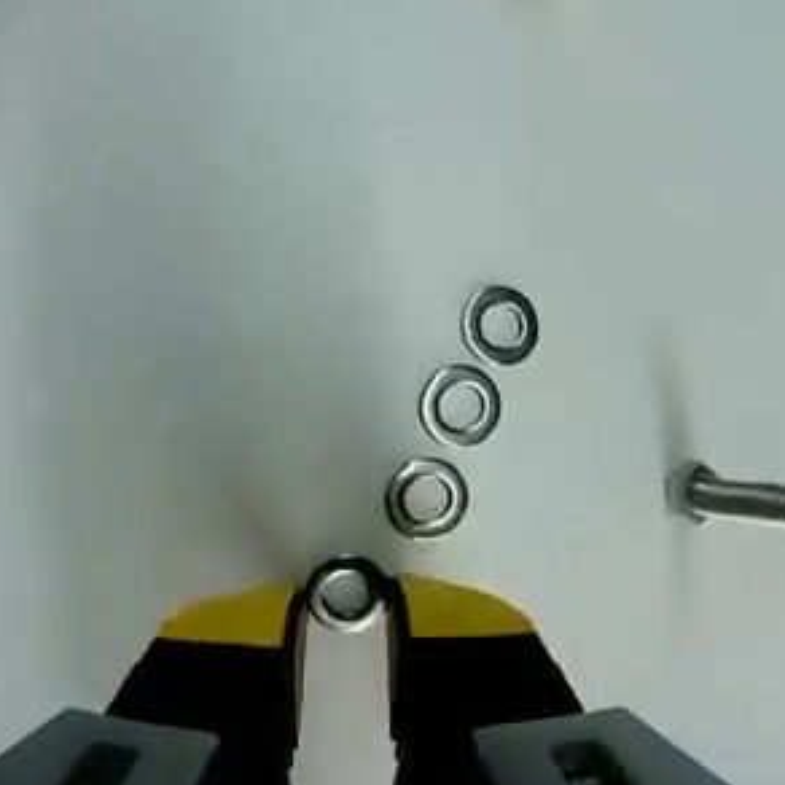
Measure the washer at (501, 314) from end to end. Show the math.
Real size ≈ 1.9 cm
Edges: (501, 286), (501, 364)
Size in pixels = 364 - 286 = 78 px
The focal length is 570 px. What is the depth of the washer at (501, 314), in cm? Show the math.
Distance = focal length · real size / size in pixels = 570 · 1.9 / 78 = 13.9 cm
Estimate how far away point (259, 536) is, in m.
0.125
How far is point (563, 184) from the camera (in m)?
0.141
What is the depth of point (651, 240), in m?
0.140
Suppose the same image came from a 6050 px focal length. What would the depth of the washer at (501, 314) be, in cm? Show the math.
Distance = focal length · real size / size in pixels = 6050 · 1.9 / 78 = 147.4 cm
